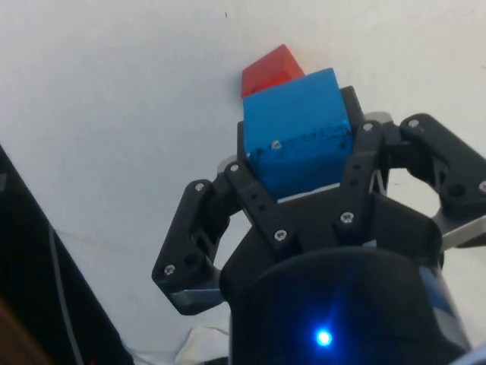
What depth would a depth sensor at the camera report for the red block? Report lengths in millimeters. 419
